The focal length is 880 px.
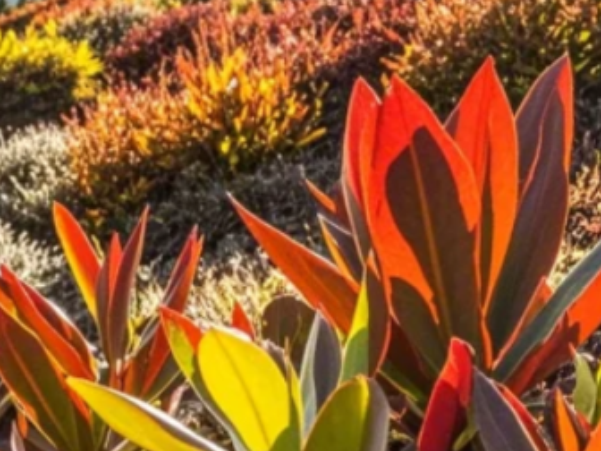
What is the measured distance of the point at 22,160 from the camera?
5708mm

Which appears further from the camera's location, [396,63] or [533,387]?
[396,63]

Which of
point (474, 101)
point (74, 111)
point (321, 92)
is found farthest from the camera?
point (74, 111)

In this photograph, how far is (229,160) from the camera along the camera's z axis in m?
4.73

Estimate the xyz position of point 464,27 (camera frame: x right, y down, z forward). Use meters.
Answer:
(0.77, -0.99, 4.77)

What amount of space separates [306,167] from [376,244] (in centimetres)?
313

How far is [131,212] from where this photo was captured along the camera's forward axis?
4.80 meters

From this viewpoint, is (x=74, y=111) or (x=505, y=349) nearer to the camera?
(x=505, y=349)

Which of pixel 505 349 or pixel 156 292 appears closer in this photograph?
pixel 505 349

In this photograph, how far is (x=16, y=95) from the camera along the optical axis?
785cm

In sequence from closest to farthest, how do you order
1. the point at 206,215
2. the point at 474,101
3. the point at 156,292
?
the point at 474,101, the point at 156,292, the point at 206,215

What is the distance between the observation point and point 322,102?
5468 millimetres

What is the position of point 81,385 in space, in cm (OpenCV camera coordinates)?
(-35, 26, 137)

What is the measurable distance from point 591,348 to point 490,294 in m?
0.90

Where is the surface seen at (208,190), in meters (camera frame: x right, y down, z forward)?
(-0.50, -0.18, 4.65)

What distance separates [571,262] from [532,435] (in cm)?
176

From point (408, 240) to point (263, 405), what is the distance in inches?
15.1

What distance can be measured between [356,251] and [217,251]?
7.78 feet

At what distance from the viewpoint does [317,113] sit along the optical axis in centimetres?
518

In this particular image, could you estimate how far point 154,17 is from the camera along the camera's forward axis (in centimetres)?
911

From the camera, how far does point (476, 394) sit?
146 cm

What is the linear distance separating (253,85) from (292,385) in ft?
11.3

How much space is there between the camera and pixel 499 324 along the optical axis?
5.86 feet
